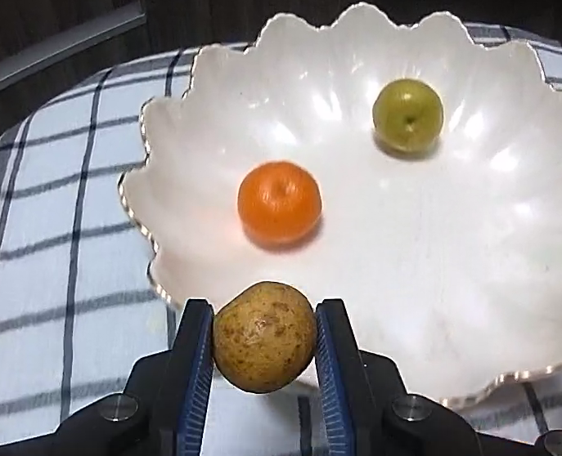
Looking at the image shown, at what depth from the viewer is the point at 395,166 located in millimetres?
325

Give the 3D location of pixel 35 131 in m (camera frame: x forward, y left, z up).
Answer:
(0.367, 0.198, 0.075)

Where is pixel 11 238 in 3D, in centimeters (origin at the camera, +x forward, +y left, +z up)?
(30.2, 17.9, -1.0)

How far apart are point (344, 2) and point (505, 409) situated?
79.0 centimetres

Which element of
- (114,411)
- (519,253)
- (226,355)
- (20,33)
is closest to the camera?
(114,411)

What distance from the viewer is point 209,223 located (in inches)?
11.16

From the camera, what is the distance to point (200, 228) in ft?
0.90

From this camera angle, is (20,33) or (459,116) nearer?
(459,116)

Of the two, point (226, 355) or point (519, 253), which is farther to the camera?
point (519, 253)

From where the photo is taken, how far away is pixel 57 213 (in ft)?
1.03

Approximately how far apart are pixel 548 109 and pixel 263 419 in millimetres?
257

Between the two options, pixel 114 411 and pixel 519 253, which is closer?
pixel 114 411

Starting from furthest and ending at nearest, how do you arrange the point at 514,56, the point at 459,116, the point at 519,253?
the point at 459,116, the point at 514,56, the point at 519,253

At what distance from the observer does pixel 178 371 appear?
0.09m

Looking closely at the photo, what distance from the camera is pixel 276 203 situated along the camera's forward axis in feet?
0.88

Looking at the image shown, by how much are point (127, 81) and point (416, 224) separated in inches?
10.65

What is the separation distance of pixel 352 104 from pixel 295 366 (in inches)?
10.62

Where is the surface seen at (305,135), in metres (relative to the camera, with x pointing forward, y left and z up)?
(0.341, -0.017, 0.063)

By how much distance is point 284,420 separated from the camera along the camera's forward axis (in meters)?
0.23

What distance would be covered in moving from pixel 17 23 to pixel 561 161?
595mm

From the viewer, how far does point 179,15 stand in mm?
660

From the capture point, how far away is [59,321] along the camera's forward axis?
26.6cm

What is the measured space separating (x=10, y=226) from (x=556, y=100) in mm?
374
